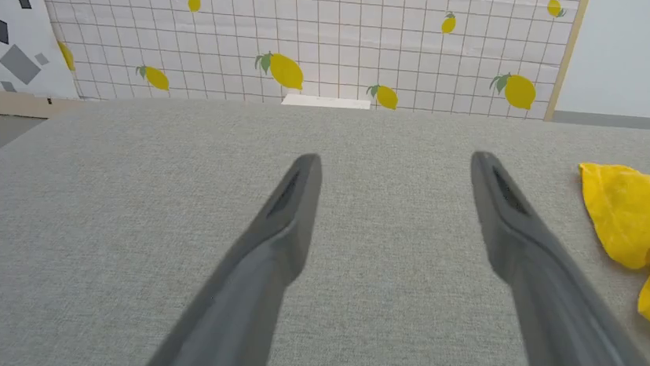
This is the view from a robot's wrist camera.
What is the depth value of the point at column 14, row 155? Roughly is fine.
around 39 cm
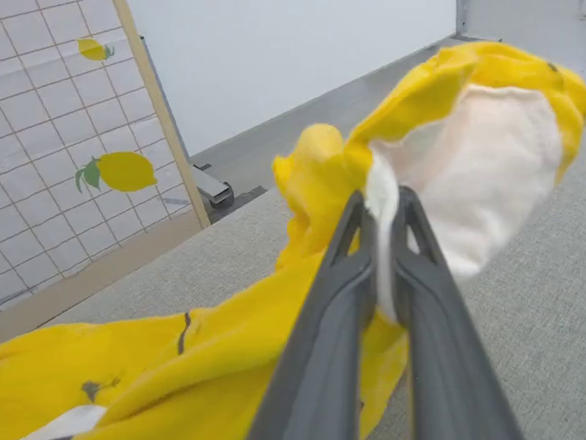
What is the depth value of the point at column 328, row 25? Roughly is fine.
around 110 cm
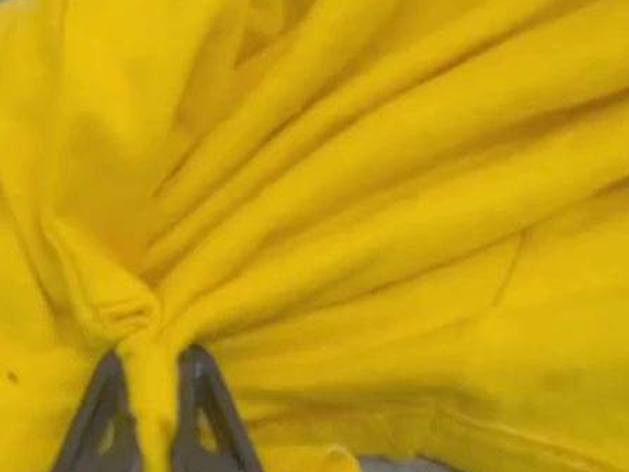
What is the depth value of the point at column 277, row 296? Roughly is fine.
around 11 cm
